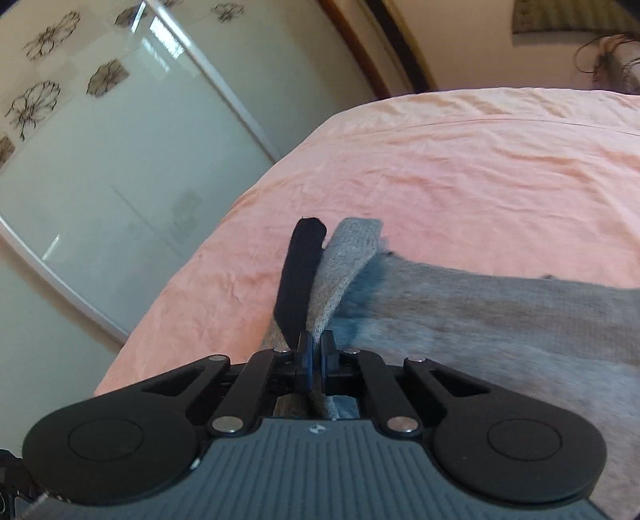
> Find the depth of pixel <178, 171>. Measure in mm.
762 millimeters, roughly.
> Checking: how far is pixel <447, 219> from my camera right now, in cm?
Close to 28.9 centimeters.
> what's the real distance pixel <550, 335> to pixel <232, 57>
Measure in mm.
Around 1101 millimeters, point to point.
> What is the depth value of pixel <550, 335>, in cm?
Estimated at 15.0 centimeters.
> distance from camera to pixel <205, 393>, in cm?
7.1 centimeters from the camera.
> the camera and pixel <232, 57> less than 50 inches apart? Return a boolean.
true
